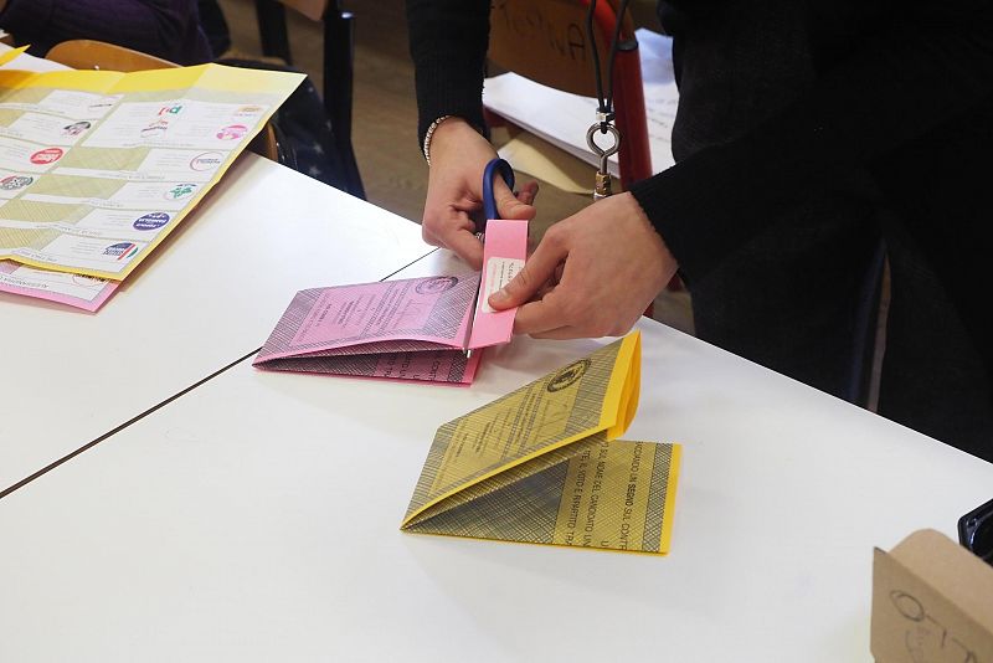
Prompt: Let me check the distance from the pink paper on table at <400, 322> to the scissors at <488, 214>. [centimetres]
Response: 12.4 centimeters

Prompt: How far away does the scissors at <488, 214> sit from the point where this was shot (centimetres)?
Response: 122.7 centimeters

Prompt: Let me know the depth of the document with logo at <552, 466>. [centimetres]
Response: 103.5 centimeters

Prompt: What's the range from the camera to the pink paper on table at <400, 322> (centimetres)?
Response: 117.2 centimeters

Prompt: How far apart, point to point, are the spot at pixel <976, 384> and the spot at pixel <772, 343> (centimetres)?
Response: 21.6 centimeters

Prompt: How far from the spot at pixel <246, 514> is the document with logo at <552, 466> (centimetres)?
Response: 21.8 centimeters

